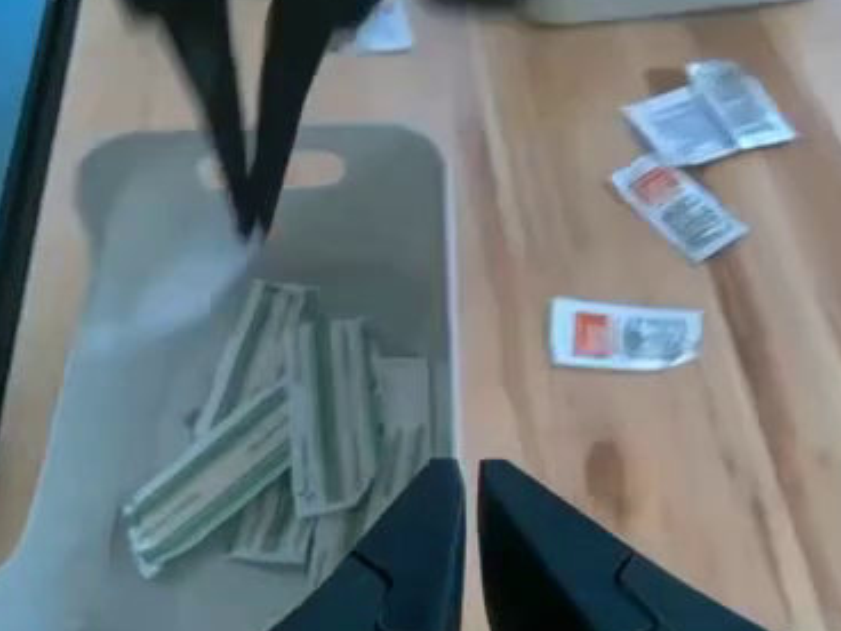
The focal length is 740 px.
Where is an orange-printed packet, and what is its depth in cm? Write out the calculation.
Pixel: (613, 337)
Edges: (551, 330), (699, 344)
Size in the image = √((699 − 551)² + (344 − 330)²) = 149 px
Actual size ≈ 6.3 cm
Depth = focal length × actual size ÷ size in the image = 740 × 6.3 ÷ 149 = 31.3 cm
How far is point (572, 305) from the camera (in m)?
0.328
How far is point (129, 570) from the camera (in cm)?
27.9
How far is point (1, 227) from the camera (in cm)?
36.6
